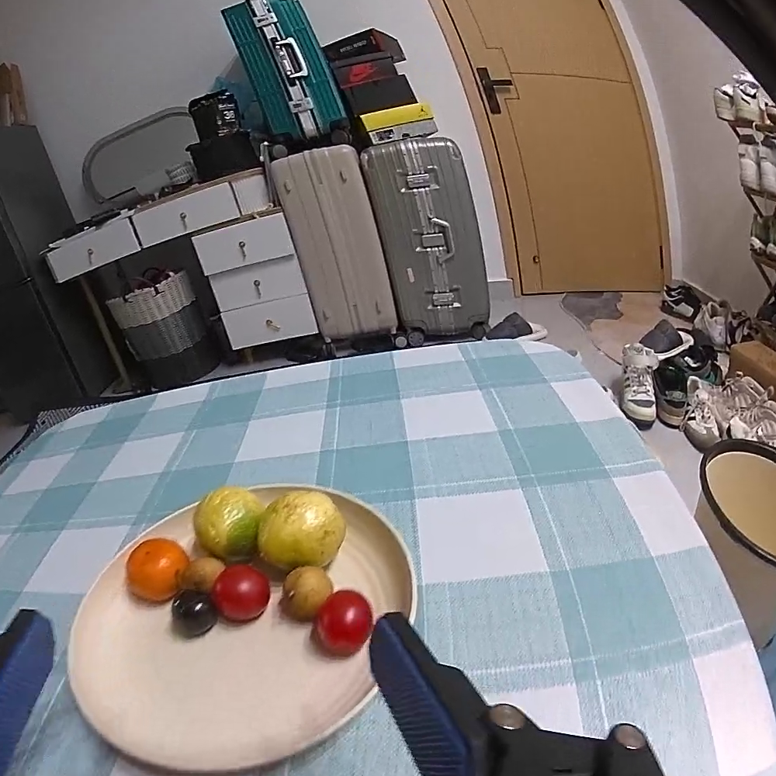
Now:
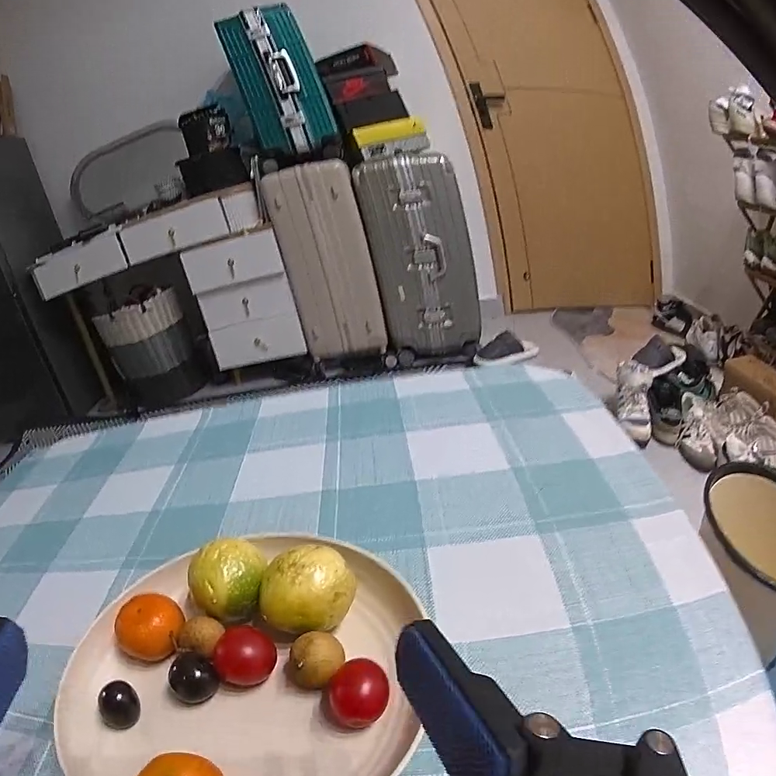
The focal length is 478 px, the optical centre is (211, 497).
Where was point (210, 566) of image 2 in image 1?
[212, 511]
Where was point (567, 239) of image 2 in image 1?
[576, 223]
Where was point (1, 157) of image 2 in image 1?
[12, 145]
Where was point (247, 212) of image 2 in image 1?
[257, 195]
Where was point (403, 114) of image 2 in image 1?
[411, 99]
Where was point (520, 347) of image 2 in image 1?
[528, 328]
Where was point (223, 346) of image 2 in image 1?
[235, 327]
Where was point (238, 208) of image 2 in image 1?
[248, 192]
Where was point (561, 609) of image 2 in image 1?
[540, 555]
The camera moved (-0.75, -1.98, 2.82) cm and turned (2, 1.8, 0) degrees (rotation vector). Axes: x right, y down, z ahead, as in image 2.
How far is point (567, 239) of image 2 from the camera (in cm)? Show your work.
In image 1: (576, 223)
Lens distortion: too large to triangulate
Depth: about 142.3 cm
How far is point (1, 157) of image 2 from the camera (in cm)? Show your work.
In image 1: (12, 145)
Lens distortion: too large to triangulate
Depth: about 158.0 cm
